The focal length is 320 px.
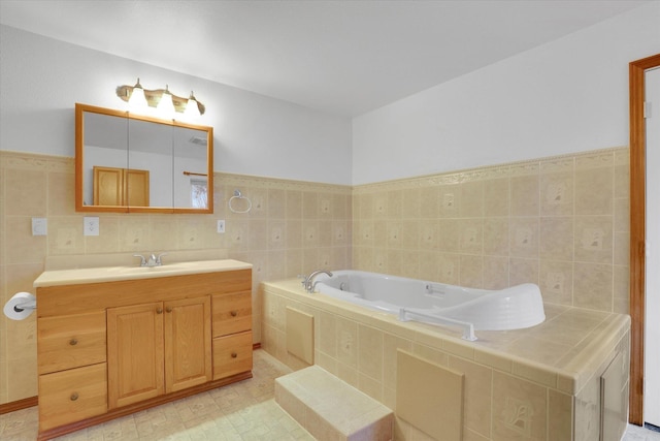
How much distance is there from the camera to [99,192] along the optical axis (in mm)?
2109

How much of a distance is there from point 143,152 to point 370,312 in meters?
1.94

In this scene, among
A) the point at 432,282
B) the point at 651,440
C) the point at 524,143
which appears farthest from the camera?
the point at 432,282

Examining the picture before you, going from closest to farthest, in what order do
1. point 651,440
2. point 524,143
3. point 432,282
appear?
point 651,440 < point 524,143 < point 432,282

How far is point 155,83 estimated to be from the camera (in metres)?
2.37

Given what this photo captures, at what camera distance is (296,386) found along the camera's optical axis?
6.21ft

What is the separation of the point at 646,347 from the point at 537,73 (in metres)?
1.75

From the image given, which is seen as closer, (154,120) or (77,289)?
(77,289)

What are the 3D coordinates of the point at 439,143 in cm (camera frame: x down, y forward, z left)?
(-66, 272, -94)

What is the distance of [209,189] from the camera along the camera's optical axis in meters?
2.54

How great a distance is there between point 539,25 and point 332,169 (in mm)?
2055

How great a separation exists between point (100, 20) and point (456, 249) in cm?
283

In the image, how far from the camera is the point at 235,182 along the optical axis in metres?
2.74

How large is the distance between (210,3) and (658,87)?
2440 millimetres

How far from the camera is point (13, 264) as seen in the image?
1.91 m

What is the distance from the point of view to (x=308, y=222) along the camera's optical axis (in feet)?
10.5

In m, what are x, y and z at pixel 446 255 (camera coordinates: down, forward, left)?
(0.29, 2.64, -0.97)

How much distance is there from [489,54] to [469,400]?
218 cm

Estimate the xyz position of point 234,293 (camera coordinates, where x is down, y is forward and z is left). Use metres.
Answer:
(0.52, 2.24, 0.67)

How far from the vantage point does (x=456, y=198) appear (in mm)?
2582

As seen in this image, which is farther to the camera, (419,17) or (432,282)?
(432,282)

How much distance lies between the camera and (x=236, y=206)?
2.75 metres

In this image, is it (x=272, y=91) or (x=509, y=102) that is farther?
(x=272, y=91)
